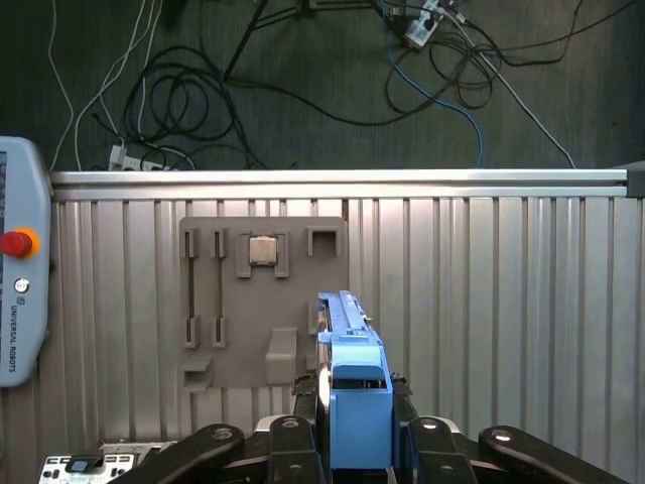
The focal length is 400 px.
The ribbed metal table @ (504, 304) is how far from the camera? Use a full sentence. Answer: Looking through the camera, the ribbed metal table @ (504, 304) is about 52.7cm away.
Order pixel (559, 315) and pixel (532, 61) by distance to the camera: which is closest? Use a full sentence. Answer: In this photo, of pixel (559, 315) and pixel (532, 61), the one closer to the camera is pixel (559, 315).
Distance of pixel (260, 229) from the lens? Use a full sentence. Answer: The camera sees pixel (260, 229) at a depth of 49.6cm.
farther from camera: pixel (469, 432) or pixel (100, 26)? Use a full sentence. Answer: Comparing how far pixel (469, 432) and pixel (100, 26) are from the camera, the farther is pixel (100, 26).
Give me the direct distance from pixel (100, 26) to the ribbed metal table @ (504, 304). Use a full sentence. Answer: The real-world distance between pixel (100, 26) and the ribbed metal table @ (504, 304) is approximately 148.9cm.
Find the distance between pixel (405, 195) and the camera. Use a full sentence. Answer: Pixel (405, 195) has a depth from the camera of 51.7cm.
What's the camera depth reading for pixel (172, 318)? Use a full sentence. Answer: The distance between the lens and pixel (172, 318) is 50.7cm.
